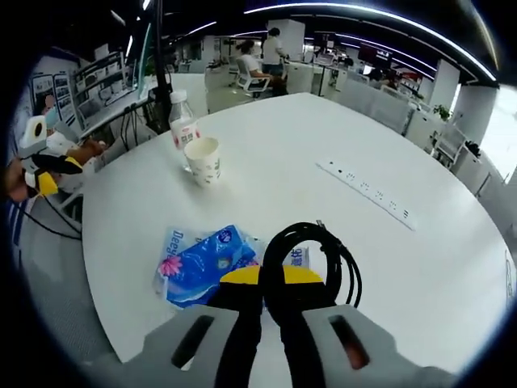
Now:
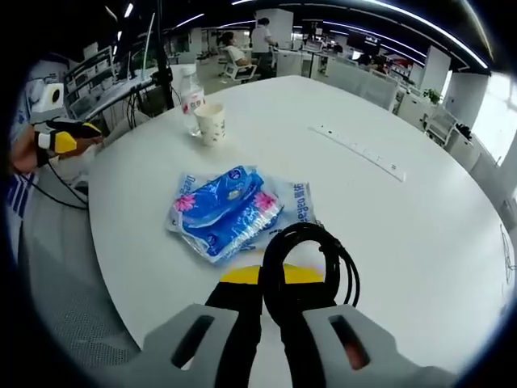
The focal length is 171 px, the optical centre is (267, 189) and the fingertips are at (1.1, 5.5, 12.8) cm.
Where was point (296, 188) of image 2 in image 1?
[293, 254]
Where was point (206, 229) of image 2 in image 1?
[193, 303]
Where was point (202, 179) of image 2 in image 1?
[190, 235]
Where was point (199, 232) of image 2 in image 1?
[185, 304]
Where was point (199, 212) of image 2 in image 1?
[186, 280]
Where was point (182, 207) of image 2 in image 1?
[168, 271]
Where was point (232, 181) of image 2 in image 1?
[222, 245]
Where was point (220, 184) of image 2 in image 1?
[209, 248]
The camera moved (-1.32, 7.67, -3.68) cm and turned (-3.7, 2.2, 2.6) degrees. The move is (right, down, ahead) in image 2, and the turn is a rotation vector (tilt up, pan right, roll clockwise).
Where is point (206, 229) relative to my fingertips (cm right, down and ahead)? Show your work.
Match in image 1: (193, 303)
Lens distortion: too large to triangulate
Depth ≈ 19.3 cm
Right of the camera ≈ -7.3 cm
Down from the camera ≈ 4.9 cm
From the fingertips = (right, down, depth) - fingertips = (-7.3, 4.9, 19.3) - (1.1, 5.5, 12.8) = (-8.4, -0.6, 6.5) cm
Between the fingers? no
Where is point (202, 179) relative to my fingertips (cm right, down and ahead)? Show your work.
Match in image 1: (190, 235)
Lens distortion: too large to triangulate
Depth ≈ 26.9 cm
Right of the camera ≈ -10.7 cm
Down from the camera ≈ -1.7 cm
From the fingertips = (right, down, depth) - fingertips = (-10.7, -1.7, 26.9) - (1.1, 5.5, 12.8) = (-11.8, -7.2, 14.1) cm
Between the fingers? no
